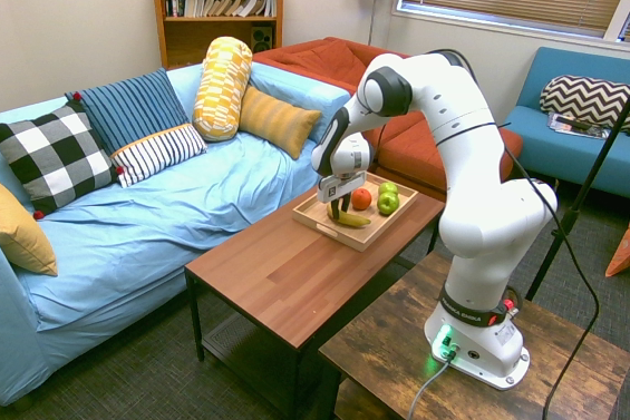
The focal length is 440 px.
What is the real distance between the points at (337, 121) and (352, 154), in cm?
14.2
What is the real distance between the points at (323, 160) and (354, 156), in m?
0.092
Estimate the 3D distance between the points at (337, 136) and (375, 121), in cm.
10.9
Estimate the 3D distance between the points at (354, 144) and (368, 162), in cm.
6.7
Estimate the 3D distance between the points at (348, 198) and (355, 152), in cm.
26.6
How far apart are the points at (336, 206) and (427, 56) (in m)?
0.656
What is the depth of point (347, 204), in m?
1.507
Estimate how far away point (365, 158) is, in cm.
127.1
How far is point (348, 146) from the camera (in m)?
1.269
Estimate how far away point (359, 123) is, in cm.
110.7
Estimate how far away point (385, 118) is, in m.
1.085
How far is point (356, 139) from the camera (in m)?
1.288
